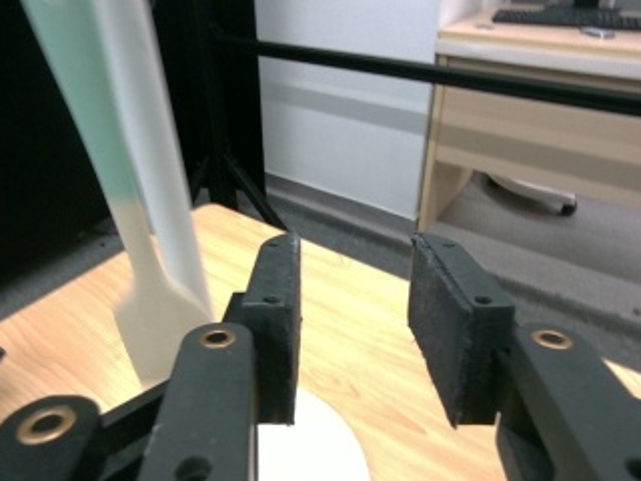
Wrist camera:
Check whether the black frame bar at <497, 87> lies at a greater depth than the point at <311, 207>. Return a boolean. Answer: false
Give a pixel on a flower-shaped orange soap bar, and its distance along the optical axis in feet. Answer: no flower-shaped orange soap bar visible
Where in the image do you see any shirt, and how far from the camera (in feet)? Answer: can't see any shirt
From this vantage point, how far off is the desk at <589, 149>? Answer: 4.1 ft
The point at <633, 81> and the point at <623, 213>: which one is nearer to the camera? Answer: the point at <633, 81>
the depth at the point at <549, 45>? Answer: 3.8 ft
